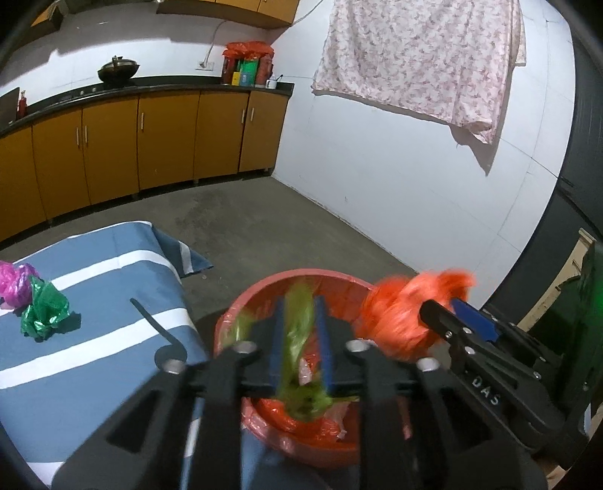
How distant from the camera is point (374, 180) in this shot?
1354 mm

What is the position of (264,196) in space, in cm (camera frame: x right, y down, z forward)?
(-27.2, -37.8, 170.3)

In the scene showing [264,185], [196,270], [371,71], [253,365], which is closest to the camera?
[253,365]

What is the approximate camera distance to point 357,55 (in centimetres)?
108.4

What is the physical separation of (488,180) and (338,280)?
1.072 meters

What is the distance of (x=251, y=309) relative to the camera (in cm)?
29.2

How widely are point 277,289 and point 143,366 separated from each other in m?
0.212

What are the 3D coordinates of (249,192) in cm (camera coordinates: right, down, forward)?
(-38.7, -41.7, 171.5)

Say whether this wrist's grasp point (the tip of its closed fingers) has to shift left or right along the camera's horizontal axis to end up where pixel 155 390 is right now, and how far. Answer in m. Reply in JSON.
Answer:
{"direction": "left", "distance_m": 0.047}

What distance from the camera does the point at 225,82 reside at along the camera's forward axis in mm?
1564

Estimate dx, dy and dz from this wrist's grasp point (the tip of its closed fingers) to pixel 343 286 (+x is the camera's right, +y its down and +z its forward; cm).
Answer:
(7.1, 3.0, 23.7)

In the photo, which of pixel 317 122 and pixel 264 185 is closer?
pixel 317 122

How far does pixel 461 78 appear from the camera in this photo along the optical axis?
0.718 m

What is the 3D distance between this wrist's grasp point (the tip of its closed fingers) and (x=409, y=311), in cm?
10.3

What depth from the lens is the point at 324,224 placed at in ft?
5.059

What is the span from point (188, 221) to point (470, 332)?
4.545ft

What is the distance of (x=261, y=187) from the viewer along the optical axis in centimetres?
181.5

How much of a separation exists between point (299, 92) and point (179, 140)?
982 millimetres

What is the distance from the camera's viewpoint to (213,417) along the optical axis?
0.153ft

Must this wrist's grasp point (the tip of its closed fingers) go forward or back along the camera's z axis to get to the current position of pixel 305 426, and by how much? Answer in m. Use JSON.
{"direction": "forward", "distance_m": 0.078}

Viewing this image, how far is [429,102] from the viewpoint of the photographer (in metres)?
0.913

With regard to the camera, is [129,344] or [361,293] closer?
[129,344]

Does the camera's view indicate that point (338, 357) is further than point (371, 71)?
No

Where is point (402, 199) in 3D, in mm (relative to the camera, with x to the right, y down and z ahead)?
(602, -275, 1249)

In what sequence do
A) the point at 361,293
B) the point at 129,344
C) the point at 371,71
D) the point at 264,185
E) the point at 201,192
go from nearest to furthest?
the point at 129,344 < the point at 361,293 < the point at 371,71 < the point at 201,192 < the point at 264,185

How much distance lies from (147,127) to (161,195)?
511 mm

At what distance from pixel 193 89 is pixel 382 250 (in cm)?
162.5
